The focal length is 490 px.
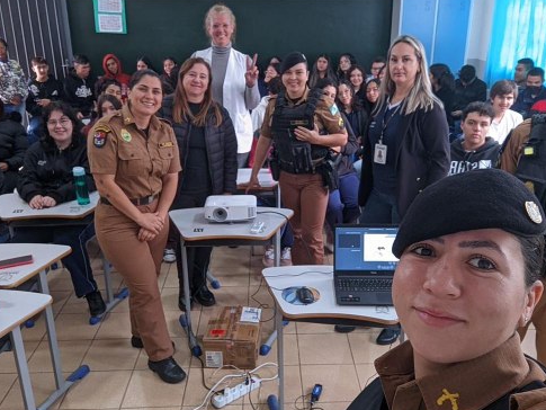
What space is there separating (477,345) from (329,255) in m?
3.77

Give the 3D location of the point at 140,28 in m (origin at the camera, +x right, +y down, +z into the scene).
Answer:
(-2.20, -2.92, 8.09)

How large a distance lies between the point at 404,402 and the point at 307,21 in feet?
26.1

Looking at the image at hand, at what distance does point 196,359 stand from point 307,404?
82 cm

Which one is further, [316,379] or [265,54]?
[265,54]

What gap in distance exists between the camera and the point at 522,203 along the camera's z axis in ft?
2.47

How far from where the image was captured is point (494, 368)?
71 cm

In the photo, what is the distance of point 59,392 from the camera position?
2.82 metres

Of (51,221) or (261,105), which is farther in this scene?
(261,105)

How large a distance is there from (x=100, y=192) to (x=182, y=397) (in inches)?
49.7

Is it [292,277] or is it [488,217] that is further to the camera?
[292,277]

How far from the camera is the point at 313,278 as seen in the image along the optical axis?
2.49 m

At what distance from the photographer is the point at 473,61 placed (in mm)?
8307

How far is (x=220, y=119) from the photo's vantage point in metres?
3.34

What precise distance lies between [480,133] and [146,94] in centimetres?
235

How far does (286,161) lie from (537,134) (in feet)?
5.69

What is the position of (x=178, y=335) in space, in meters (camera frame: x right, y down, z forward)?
(-0.66, 0.91, 3.41)

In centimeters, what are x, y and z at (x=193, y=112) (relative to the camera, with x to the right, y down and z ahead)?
(-54, -63, 330)

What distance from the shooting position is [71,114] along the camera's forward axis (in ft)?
12.7

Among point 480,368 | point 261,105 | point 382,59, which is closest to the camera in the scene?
point 480,368

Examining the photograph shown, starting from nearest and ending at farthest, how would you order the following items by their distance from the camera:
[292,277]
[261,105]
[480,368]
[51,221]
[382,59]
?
[480,368] → [292,277] → [51,221] → [261,105] → [382,59]

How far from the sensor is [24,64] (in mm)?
8103

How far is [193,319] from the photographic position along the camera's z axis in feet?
11.7
